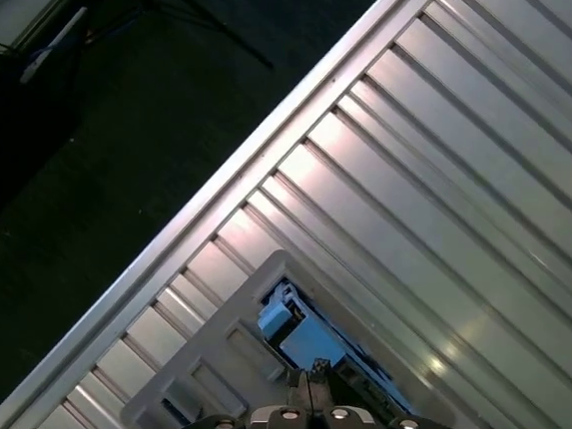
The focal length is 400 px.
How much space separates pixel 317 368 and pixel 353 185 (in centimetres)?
22.1

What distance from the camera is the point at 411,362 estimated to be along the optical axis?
0.35 metres

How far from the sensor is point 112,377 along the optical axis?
344 millimetres

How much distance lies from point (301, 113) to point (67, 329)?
3.633ft

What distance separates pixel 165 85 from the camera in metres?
1.19

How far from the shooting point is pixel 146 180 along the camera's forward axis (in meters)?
1.16

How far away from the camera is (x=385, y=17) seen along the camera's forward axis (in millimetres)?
367

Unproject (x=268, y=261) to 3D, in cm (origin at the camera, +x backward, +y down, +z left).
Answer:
(-34.5, 4.2, 1.6)

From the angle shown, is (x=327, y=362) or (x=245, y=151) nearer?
(x=327, y=362)

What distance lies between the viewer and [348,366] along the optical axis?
19.6cm

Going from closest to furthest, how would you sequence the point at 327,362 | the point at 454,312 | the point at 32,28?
the point at 327,362, the point at 454,312, the point at 32,28

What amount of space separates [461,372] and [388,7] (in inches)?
13.26

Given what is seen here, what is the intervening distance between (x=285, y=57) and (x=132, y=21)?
18.80 inches

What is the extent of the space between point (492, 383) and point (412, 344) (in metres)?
0.08

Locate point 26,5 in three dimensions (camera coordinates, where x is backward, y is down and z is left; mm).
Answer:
(-1072, -571, 709)

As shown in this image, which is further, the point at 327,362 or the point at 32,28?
the point at 32,28

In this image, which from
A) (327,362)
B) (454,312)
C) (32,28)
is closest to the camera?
(327,362)

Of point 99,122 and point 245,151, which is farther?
point 99,122

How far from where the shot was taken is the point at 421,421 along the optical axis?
0.11m

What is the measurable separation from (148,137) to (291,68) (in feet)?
1.56

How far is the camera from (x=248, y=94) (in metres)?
1.18

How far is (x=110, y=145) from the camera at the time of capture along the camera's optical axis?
117.3 centimetres

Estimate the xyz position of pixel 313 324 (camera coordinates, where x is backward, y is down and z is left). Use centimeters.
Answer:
(-19.3, 5.4, -1.4)
